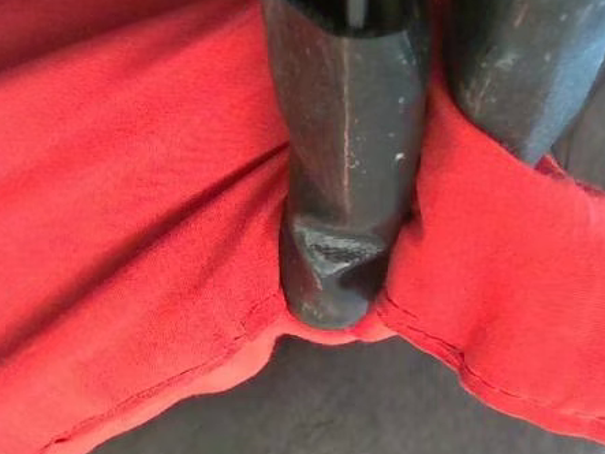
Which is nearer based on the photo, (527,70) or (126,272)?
(527,70)

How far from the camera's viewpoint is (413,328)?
0.261 feet

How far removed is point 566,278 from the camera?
0.217ft

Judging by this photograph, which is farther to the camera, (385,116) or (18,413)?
(18,413)

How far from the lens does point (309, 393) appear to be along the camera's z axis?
440 mm

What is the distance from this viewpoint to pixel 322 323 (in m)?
0.09

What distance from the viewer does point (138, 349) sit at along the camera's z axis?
0.10m

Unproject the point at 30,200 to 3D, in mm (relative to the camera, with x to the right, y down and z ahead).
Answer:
(-45, -4, 95)

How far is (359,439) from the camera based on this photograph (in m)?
0.42

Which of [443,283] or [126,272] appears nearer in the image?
[443,283]

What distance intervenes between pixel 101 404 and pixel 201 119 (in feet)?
0.20

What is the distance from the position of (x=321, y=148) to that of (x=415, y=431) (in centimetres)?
40.8

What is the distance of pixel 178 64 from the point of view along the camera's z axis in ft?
0.28

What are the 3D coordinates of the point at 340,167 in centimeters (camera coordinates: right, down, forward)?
(0.4, -0.7, 6.2)

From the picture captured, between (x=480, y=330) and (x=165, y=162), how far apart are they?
5.6 centimetres

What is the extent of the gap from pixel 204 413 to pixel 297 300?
15.76 inches

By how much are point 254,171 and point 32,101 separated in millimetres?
36

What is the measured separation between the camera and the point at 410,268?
7.4 centimetres

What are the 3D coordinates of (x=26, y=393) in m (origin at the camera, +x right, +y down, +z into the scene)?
(-0.052, 0.032, 0.105)

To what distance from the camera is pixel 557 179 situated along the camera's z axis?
0.06m

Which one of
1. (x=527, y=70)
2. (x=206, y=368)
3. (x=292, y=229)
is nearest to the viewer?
(x=527, y=70)

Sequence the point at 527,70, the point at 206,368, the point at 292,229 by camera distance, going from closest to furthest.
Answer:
the point at 527,70 < the point at 292,229 < the point at 206,368

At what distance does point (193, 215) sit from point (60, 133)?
2.4cm
